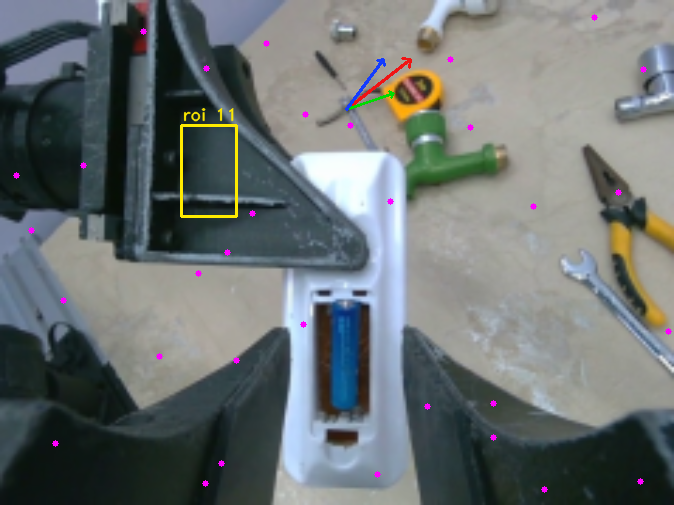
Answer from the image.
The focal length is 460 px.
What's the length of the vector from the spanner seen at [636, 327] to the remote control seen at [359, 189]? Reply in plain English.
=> approx 26 cm
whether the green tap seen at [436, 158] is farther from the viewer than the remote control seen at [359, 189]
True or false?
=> True
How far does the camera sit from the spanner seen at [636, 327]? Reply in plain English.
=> The spanner seen at [636, 327] sits about 32 cm away.
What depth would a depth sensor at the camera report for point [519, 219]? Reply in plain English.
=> Roughly 39 cm.
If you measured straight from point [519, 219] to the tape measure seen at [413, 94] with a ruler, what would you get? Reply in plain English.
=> Around 17 cm.
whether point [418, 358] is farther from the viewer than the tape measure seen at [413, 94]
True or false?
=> False
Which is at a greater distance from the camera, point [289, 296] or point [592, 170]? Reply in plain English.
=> It's point [592, 170].
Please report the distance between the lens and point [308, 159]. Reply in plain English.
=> The camera is 18 cm from point [308, 159].
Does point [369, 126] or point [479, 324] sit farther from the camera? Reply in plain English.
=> Point [369, 126].
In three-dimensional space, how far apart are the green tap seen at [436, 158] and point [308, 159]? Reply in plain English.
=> 26 cm
